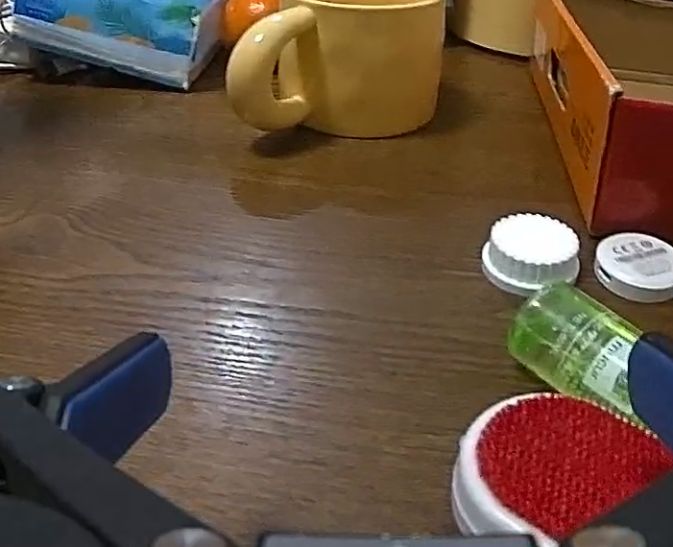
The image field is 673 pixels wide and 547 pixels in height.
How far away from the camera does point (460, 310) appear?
11.03 inches

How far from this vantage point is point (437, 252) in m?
0.311

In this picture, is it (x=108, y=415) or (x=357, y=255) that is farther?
(x=357, y=255)

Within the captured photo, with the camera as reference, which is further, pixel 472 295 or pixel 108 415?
pixel 472 295

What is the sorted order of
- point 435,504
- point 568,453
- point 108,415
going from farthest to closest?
point 435,504 > point 568,453 > point 108,415

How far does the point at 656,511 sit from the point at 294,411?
0.577ft

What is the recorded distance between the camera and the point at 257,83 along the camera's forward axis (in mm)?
353

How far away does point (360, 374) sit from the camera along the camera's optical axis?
0.251 metres

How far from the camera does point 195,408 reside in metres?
0.235

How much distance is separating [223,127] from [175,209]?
9.3 cm

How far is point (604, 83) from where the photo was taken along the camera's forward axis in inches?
11.26

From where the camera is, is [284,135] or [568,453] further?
[284,135]

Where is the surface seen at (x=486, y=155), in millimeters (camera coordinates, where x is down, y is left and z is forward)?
(-64, -83, 388)

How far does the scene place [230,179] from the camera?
36.0 cm

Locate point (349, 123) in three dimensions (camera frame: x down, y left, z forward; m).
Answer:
(-0.083, -0.007, 0.394)

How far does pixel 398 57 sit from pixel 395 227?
108mm

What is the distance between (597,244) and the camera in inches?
12.41

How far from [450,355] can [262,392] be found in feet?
0.226

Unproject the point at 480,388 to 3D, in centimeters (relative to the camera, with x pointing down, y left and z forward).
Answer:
(4.1, -4.9, 24.5)

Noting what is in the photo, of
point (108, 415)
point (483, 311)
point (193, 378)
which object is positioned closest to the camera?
point (108, 415)

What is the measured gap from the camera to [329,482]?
8.38 inches

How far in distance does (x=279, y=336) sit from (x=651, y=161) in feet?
0.571

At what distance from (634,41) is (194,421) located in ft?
1.374
